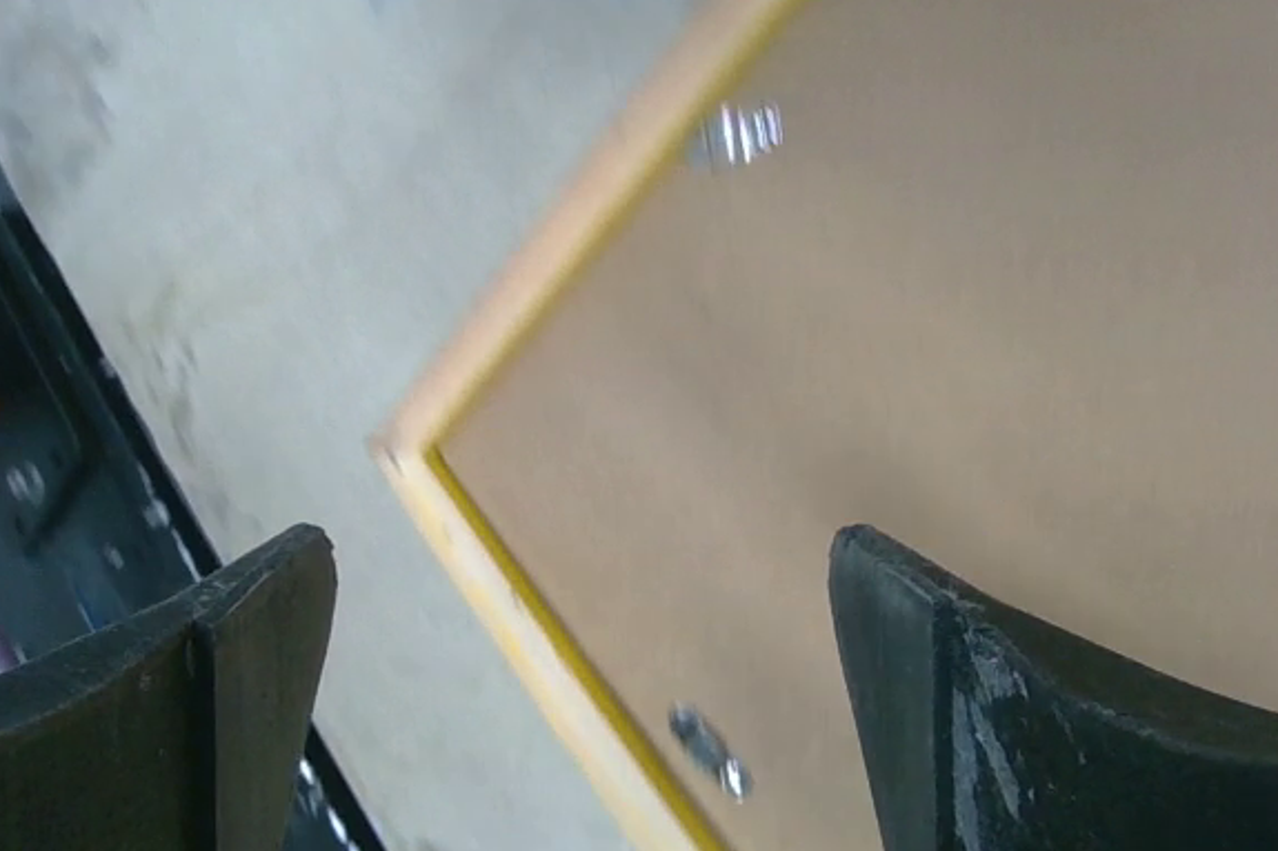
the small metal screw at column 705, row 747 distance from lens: 22 centimetres
